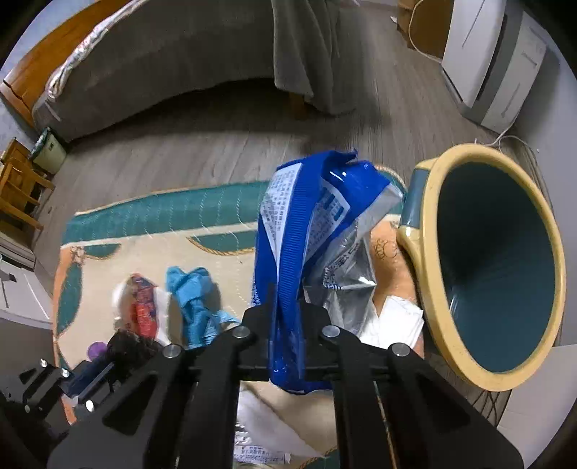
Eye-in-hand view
Given the spot at (450, 161) and the spot at (322, 356), the farther one from the lens is the spot at (450, 161).
The camera is separated from the spot at (133, 164) by 623 millimeters.
The distance from the camera to the spot at (310, 256) is 112 millimeters.
Between the spot at (232, 363) and the spot at (312, 234), the distance is 71 millimeters.
The spot at (343, 67) sits deeper in the scene than the spot at (232, 363), by 612 millimeters.
